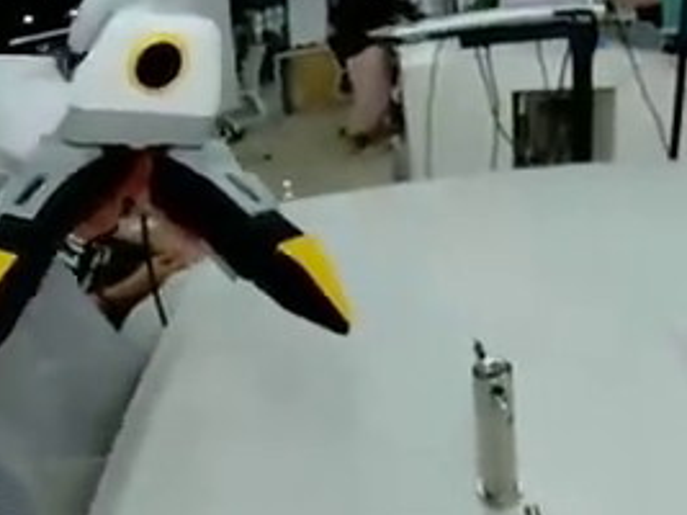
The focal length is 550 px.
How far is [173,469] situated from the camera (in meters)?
0.250

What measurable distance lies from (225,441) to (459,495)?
12.4cm

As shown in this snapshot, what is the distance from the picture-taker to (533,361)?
0.871ft

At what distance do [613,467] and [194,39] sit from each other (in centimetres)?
26.1

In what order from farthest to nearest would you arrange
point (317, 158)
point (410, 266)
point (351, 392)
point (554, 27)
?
point (317, 158) → point (554, 27) → point (410, 266) → point (351, 392)

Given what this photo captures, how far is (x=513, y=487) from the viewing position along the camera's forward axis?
186 mm

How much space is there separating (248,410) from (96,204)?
132mm

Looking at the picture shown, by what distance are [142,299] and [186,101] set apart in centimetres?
76.1

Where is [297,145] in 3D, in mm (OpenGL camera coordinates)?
(-414, 913, -4441)

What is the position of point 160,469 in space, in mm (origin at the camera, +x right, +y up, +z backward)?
(-99, -99, -251)

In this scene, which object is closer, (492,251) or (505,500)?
(505,500)

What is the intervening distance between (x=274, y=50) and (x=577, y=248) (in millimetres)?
5222

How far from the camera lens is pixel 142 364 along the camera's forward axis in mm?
350

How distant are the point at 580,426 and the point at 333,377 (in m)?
0.133

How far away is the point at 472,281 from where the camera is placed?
0.356m

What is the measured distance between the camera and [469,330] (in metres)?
0.305

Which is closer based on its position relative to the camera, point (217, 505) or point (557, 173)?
point (217, 505)

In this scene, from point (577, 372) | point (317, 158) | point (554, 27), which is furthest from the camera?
point (317, 158)

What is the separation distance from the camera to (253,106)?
5.057 metres

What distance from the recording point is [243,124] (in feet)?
16.501

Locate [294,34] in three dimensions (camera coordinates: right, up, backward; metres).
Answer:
(-0.620, 2.215, -5.190)

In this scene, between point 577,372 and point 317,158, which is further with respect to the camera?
point 317,158

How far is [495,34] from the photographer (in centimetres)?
65.6
